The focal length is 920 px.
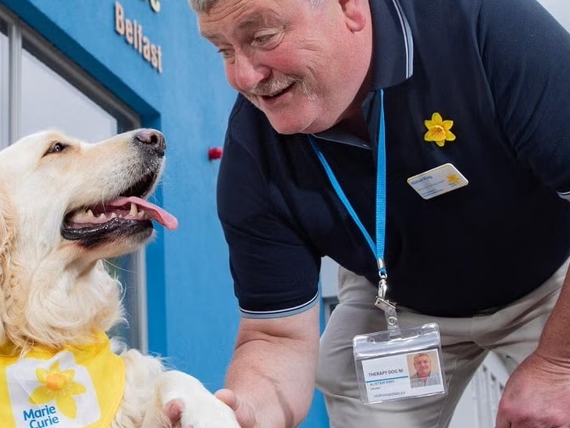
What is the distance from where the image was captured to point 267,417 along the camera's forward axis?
7.79 feet

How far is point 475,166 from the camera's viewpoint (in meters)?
2.28

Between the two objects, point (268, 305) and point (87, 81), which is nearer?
point (268, 305)

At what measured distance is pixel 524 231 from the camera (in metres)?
2.40

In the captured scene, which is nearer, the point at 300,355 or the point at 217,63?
the point at 300,355

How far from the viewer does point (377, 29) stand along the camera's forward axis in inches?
92.0

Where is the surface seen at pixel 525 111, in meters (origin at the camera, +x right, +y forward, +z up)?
(0.57, 2.13, 0.24)

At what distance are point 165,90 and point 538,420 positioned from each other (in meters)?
4.65

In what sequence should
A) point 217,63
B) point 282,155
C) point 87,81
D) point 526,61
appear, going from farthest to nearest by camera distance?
point 217,63
point 87,81
point 282,155
point 526,61

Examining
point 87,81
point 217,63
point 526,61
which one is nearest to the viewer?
point 526,61

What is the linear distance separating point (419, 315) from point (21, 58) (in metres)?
3.22

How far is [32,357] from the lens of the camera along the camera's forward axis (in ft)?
8.09

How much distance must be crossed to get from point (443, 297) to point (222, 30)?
959 millimetres

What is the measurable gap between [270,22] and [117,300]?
101cm

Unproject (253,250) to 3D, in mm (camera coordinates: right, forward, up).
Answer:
(-87, 2575, -101)

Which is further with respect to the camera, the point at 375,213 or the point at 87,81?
the point at 87,81

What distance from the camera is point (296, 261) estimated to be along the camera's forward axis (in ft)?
8.52

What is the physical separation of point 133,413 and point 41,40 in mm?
3361

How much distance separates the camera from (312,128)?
234 centimetres

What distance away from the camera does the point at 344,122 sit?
248cm

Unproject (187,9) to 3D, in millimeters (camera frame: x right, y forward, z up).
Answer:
(-745, 7116, 1565)

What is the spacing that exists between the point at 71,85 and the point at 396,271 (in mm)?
3537

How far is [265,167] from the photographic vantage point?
2542mm
